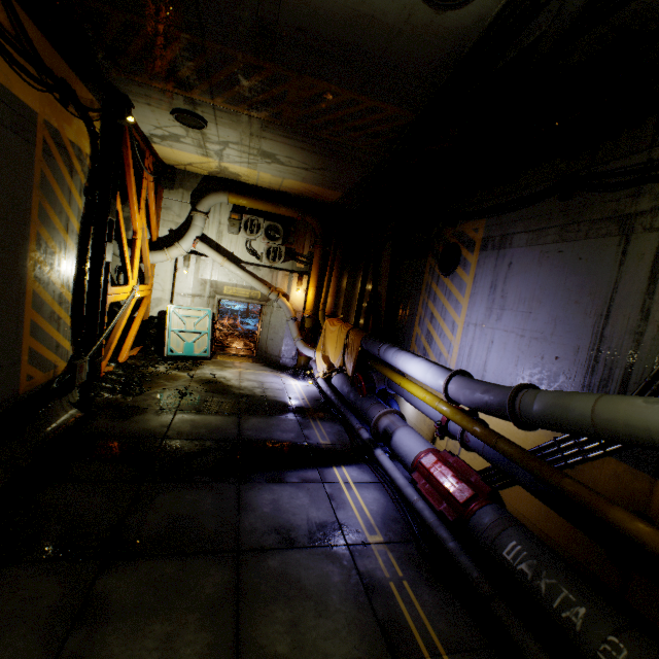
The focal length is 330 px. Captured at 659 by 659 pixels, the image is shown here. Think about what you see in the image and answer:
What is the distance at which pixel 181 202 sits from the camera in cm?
1280

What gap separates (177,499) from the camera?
4988 mm

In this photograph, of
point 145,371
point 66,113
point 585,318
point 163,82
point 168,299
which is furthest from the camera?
point 168,299

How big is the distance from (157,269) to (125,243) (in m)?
3.72

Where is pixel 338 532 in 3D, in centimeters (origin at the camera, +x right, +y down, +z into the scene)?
(13, 300, 487)

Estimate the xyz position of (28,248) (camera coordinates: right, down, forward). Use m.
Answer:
(-4.71, -1.26, 5.16)

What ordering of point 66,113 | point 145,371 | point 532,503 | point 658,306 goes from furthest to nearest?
point 145,371 → point 66,113 → point 532,503 → point 658,306

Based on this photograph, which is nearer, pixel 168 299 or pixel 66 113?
pixel 66 113

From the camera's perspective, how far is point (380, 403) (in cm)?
882

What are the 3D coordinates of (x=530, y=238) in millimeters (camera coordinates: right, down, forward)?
(3656, -1655, 5984)

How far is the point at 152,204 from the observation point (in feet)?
38.1

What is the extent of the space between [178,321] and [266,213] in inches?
220

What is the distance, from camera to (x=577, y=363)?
4891 mm

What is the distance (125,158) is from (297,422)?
8.41 meters

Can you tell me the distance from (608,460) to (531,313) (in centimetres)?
246

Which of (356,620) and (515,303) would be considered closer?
(356,620)

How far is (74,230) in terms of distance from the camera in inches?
255

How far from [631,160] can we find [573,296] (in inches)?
76.4

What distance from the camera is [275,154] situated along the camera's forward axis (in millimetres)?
9656

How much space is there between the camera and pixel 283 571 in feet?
13.3

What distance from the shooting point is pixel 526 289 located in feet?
19.4

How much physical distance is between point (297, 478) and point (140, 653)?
332cm

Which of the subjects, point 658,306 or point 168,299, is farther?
point 168,299
